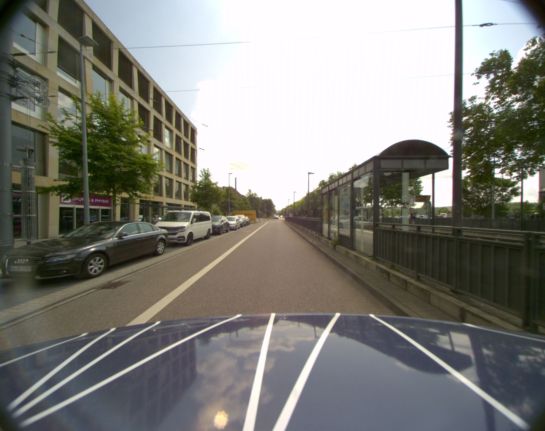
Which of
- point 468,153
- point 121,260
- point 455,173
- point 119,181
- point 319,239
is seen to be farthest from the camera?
point 468,153

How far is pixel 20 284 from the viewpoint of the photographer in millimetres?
4201

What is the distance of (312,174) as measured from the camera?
15.5m

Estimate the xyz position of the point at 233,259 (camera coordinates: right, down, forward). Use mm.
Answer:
(-1602, 1643, 7583)

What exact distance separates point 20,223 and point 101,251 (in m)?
5.19

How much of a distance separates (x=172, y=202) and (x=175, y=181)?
10.7 feet

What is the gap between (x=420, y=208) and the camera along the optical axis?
116 feet

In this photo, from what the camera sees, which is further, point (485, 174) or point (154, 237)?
point (485, 174)

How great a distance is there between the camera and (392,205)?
147 ft

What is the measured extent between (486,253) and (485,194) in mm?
45555

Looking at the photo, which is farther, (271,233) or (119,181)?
(271,233)

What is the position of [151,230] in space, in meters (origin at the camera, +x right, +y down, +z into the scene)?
(-4.82, 0.50, 7.53)

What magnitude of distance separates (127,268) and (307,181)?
12.7m

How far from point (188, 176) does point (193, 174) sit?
2.65m

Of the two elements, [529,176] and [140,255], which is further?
[529,176]

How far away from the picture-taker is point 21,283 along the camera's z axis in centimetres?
414

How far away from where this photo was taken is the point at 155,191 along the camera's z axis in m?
25.3

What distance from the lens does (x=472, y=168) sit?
71.9 ft

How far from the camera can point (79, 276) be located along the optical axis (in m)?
4.62

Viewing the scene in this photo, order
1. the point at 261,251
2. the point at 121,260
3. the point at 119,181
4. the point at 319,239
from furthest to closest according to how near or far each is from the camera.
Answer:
the point at 119,181 > the point at 319,239 > the point at 261,251 > the point at 121,260

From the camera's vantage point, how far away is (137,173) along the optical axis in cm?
1058

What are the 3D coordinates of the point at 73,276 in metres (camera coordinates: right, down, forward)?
(-4.75, 1.40, 4.56)

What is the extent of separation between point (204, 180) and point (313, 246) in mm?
20045
